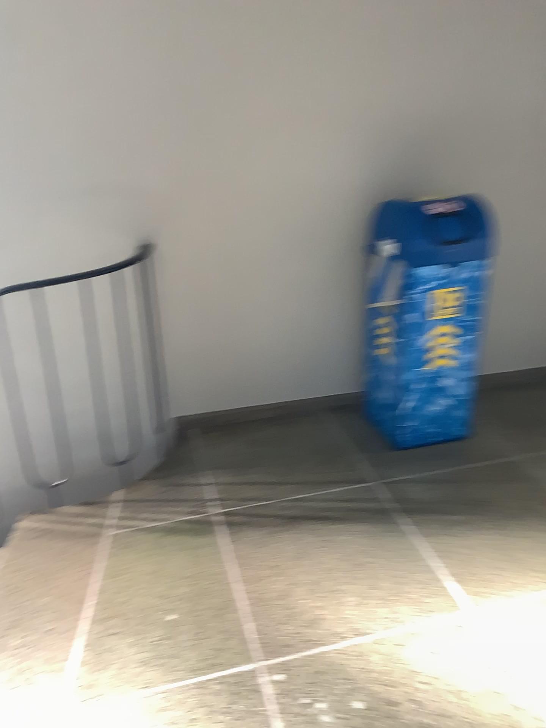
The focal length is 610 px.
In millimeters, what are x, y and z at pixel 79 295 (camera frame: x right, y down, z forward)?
(-845, -287, 2633)

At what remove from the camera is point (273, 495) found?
8.03 feet

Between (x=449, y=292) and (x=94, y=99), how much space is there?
1.61m

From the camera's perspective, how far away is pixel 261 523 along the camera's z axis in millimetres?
2289

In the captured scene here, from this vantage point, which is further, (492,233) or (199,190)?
(492,233)

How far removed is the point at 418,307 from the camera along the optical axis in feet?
8.15

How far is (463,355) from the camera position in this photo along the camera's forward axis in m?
2.66

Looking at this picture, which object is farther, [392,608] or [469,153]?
[469,153]

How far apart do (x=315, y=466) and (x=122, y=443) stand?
38.1 inches

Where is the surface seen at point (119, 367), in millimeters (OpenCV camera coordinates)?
(-714, 23, 2797)

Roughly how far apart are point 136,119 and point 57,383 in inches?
47.3

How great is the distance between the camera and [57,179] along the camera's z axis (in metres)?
2.44

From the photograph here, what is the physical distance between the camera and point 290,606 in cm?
191

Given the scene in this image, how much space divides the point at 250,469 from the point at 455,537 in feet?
2.92

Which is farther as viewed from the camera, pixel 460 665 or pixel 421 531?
pixel 421 531

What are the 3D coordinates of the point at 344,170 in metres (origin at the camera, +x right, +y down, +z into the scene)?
(0.31, -0.86, 2.71)

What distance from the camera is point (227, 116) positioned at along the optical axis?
2506mm

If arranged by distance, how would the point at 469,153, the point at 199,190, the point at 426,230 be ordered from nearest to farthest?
the point at 426,230 → the point at 199,190 → the point at 469,153

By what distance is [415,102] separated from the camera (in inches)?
105

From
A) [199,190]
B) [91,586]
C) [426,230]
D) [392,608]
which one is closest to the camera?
[392,608]

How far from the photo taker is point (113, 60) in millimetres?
2330

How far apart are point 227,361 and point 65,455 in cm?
89

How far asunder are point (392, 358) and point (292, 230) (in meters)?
0.73
